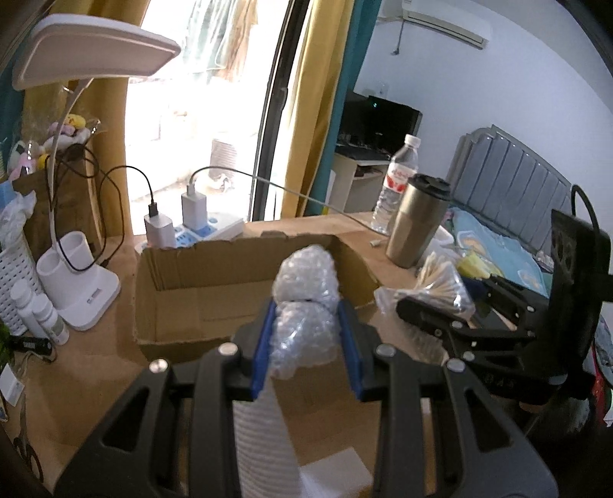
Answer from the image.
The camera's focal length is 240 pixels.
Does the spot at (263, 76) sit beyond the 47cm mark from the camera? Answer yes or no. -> Yes
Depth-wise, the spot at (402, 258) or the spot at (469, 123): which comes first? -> The spot at (402, 258)
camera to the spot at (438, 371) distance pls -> 6.6cm
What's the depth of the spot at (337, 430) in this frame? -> 17.5cm
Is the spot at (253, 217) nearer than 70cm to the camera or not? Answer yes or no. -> No
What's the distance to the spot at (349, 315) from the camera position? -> 10.4cm
